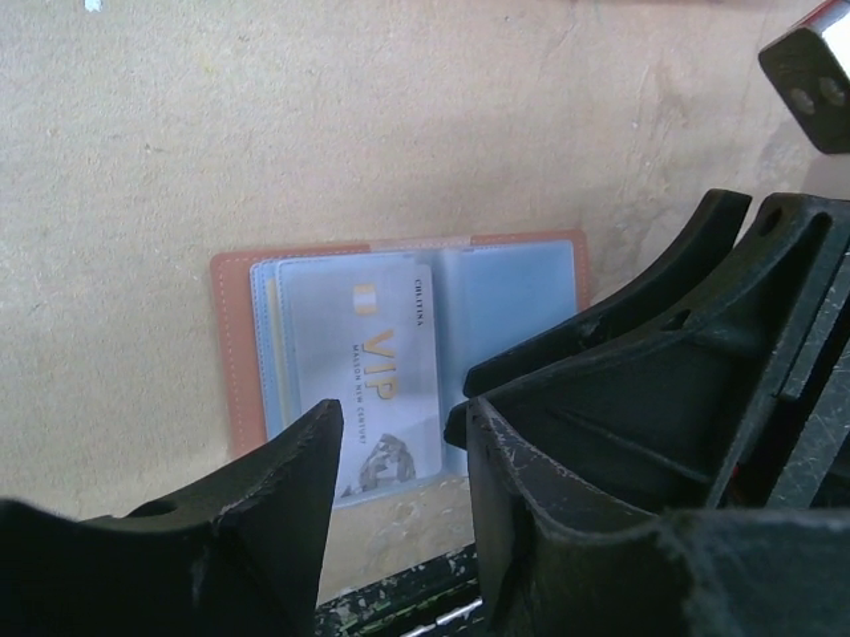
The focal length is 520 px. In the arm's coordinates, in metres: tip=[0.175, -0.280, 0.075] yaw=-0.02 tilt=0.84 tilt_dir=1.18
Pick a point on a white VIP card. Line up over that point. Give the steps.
White VIP card: at (367, 382)
Going straight down, the gripper lands at: (358, 382)
Error right in the image: about 0.003 m
Error up in the image: about 0.000 m
Image right, in the arm's axes = (cos(yaw), sin(yaw)) = (cos(-0.02), sin(-0.02)) = (1.000, -0.020)
Image up, in the arm's axes = (-sin(yaw), cos(yaw)) = (0.020, 1.000)
Move = error right * image right + error up * image up = 0.003 * (1.000, -0.020) + 0.000 * (0.020, 1.000) = (0.003, 0.000) m
New position = tip + move = (0.175, -0.280) + (0.003, 0.000) = (0.178, -0.280) m
Length of the move = sqrt(0.003^2 + 0.000^2) = 0.003 m
Lined up before moving (within 0.02 m)? 0.003 < 0.02, so yes
